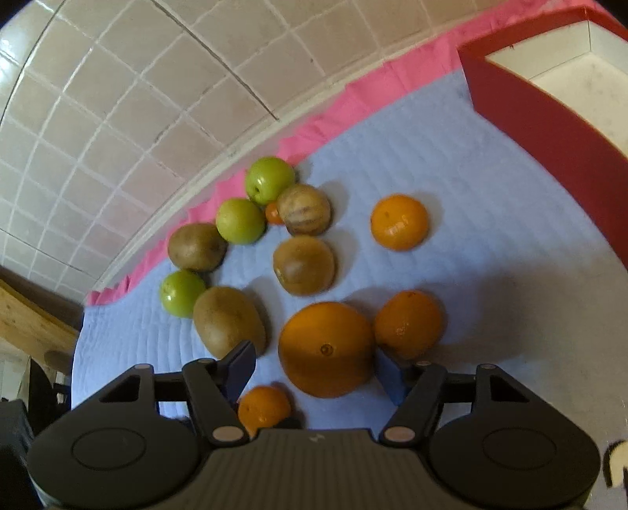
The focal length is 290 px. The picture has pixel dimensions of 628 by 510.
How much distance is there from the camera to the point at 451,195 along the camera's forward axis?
7.49 inches

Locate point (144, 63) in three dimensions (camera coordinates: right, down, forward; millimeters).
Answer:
(-179, -224, 207)

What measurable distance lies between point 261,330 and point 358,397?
87 mm

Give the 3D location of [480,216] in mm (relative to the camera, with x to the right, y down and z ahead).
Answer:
(112, -41, 174)

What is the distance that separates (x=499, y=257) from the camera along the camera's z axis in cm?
15.8

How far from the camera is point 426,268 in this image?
184 millimetres

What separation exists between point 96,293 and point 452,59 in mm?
608

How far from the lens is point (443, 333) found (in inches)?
6.40

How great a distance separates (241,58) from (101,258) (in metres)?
0.405

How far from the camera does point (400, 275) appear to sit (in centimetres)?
19.1

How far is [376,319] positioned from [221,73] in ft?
0.949

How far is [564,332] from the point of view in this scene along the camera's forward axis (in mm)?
121

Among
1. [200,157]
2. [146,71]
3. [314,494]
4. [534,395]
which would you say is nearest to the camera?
[314,494]

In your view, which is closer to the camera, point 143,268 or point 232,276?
point 232,276

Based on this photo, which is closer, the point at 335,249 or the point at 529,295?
the point at 529,295

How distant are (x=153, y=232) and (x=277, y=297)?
280mm

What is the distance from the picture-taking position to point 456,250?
0.176 metres

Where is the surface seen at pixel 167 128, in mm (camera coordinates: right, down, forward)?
(-175, -175, 285)

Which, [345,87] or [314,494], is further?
[345,87]

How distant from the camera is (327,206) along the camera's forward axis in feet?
0.744

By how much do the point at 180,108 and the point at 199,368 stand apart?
309 millimetres

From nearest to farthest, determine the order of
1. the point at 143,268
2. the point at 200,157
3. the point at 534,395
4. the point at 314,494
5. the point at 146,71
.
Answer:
the point at 314,494, the point at 534,395, the point at 146,71, the point at 200,157, the point at 143,268

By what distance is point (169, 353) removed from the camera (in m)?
0.270
